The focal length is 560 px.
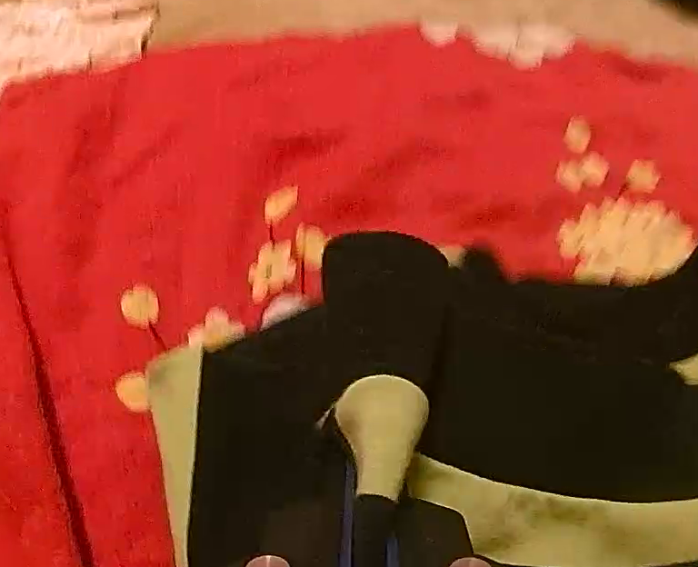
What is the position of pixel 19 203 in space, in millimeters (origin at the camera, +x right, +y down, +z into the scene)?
(-154, -40, 227)

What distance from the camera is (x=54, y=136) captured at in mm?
260

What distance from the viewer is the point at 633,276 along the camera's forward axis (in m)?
0.24

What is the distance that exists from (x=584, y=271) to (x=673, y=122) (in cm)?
17.5

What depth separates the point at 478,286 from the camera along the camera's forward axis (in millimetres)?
222

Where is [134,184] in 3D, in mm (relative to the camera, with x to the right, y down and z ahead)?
(-104, -49, 253)

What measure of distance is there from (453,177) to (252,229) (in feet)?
0.34

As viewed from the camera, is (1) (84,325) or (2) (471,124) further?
(2) (471,124)

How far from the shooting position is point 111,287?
21.9 cm

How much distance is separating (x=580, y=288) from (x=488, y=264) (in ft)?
0.15

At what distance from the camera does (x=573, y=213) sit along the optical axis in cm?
26.8

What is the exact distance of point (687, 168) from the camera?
299 mm

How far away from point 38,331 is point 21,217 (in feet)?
0.20

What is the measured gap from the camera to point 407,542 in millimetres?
79

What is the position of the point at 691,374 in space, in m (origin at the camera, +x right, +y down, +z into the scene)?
(0.150, 0.038, 0.209)

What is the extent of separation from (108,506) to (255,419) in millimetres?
68

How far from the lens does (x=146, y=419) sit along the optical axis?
0.19 meters

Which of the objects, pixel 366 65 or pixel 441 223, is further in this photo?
pixel 366 65

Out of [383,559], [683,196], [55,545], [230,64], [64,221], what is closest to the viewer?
[383,559]

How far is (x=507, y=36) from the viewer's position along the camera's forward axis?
1.205 ft

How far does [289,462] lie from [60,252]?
14.6 centimetres

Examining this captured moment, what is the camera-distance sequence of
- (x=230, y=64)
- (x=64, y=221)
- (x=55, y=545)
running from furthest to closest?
1. (x=230, y=64)
2. (x=64, y=221)
3. (x=55, y=545)

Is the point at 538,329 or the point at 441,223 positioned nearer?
the point at 538,329
